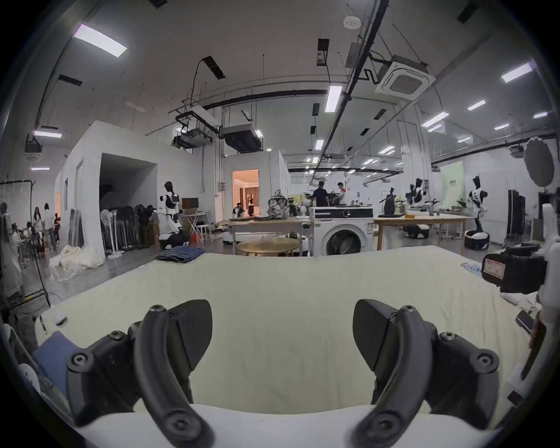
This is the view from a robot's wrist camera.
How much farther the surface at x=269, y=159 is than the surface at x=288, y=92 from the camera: 2.99 m.
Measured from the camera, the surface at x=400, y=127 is 5.01 m away.
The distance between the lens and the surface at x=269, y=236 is 2.08 m.
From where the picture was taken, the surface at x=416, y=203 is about 3.35 m away.
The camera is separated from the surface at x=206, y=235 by 4.25 m.
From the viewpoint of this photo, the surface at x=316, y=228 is 1.48 m away.
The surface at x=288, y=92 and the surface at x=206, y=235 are 4.31 m apart.
